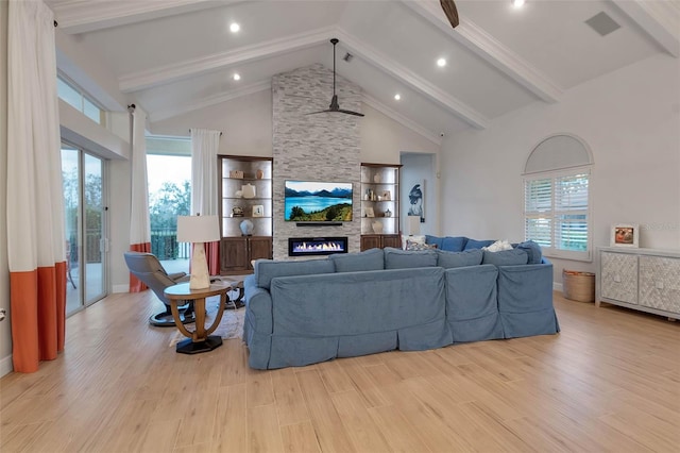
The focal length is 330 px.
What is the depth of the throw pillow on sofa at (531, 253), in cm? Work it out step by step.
Opposite edges: (516, 246), (540, 247)
Real span ≈ 27.9 cm
Span in the image = √((540 - 516)² + (247 - 246)²) = 24 px
Depth = focal length × real span / span in the image = 330 × 27.9 / 24 = 383.6 cm
